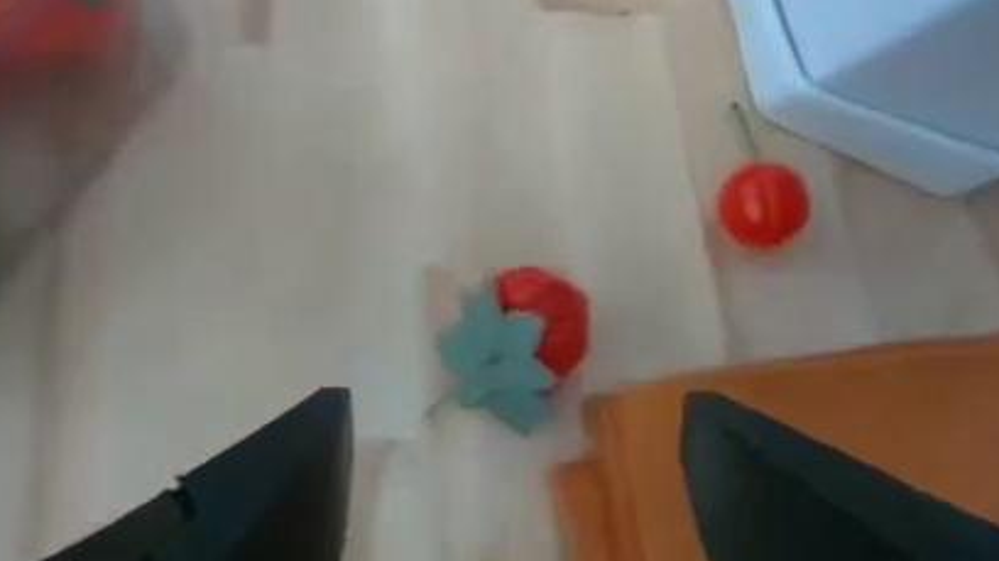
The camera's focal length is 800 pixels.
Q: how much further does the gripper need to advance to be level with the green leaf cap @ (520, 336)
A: around 9.8 centimeters
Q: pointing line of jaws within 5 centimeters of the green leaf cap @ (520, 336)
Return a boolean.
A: true
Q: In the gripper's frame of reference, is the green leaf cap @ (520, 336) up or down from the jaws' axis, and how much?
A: 3.0 centimeters down
